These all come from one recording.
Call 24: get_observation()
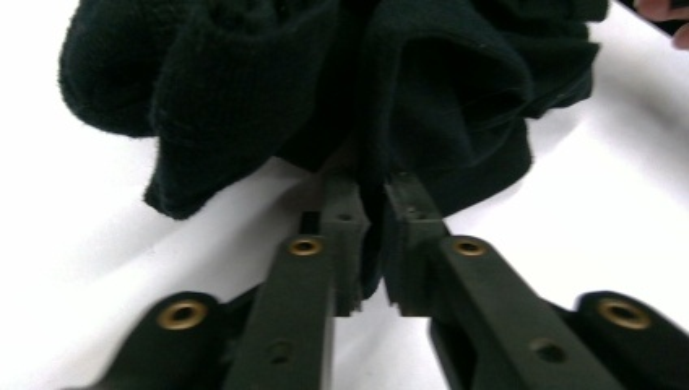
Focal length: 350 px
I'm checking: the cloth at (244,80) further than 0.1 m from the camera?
no

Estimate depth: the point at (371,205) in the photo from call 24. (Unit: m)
~0.107 m

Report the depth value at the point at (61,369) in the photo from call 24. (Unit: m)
~0.096 m

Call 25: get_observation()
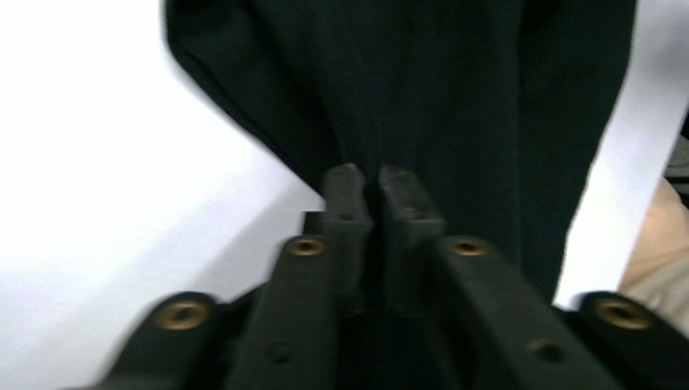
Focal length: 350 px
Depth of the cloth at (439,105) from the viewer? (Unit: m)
~0.147 m

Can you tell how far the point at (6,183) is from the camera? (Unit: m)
~0.114 m

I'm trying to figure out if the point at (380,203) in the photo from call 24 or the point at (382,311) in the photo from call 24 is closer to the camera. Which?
the point at (380,203) in the photo from call 24

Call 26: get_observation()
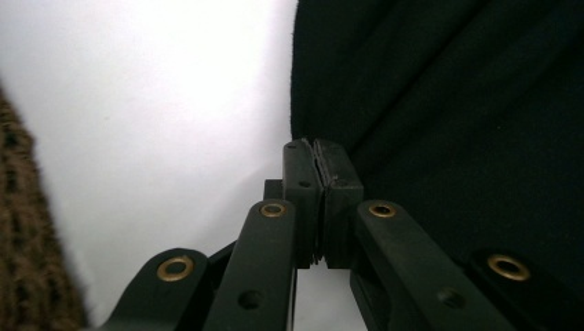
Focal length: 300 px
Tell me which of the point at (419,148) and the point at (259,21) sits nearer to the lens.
the point at (419,148)

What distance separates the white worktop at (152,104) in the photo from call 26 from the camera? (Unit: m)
~0.147 m

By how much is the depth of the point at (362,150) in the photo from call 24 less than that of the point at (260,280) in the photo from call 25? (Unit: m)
0.025 m

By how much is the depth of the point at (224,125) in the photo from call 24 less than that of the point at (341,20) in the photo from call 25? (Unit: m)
0.096 m

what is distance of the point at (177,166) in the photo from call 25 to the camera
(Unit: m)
~0.132 m

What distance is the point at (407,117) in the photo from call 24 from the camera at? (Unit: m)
~0.115 m

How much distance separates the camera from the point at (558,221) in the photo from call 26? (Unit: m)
~0.121 m

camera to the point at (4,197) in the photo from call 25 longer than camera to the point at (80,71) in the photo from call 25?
no

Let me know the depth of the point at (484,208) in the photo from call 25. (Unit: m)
~0.124 m

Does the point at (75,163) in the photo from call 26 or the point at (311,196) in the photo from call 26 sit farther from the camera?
the point at (75,163) in the photo from call 26

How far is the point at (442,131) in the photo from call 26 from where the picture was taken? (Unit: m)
~0.132 m

